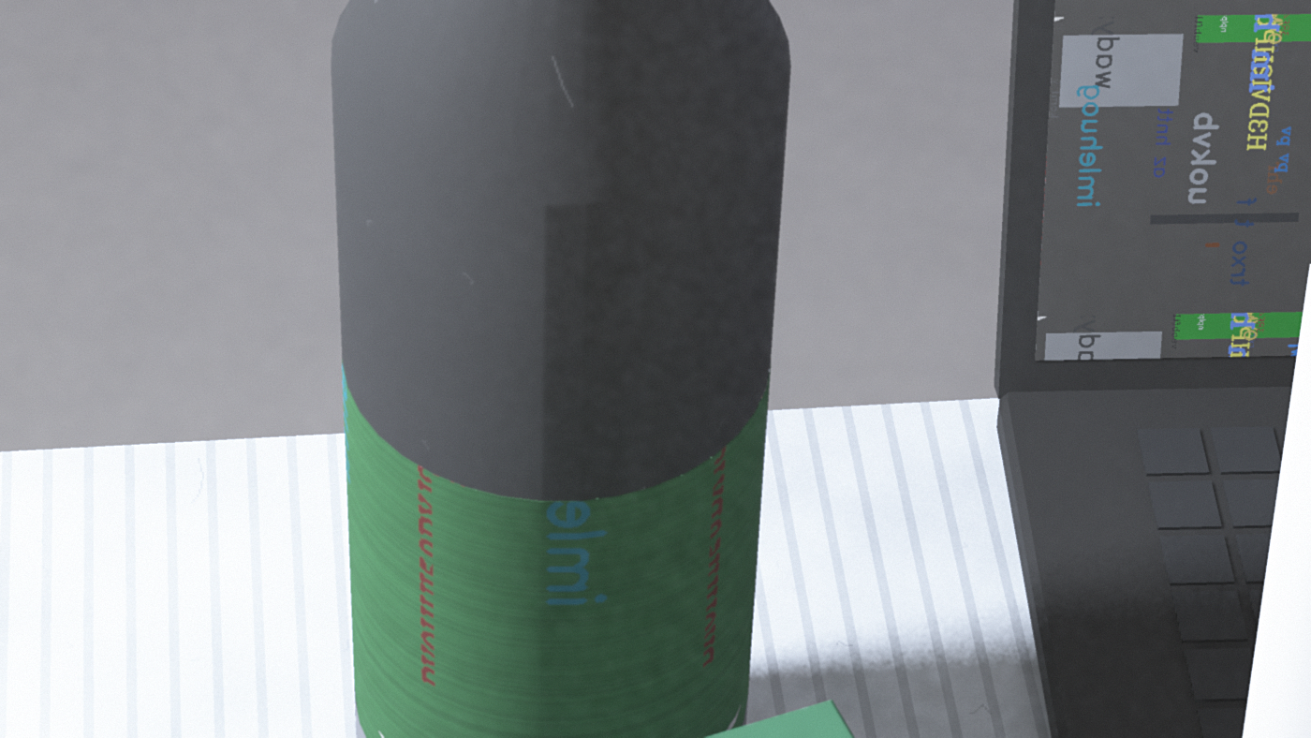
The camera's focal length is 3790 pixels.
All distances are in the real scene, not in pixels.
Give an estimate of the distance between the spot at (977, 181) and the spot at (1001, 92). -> 8.4 cm.
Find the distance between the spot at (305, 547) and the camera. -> 95.0 cm.
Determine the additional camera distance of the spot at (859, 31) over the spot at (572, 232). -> 158.6 cm.
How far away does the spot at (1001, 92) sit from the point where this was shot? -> 224.6 cm.
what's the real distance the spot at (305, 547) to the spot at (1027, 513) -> 18.1 cm.
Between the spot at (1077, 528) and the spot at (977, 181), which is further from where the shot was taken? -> The spot at (977, 181).
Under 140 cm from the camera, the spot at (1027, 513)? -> Yep.
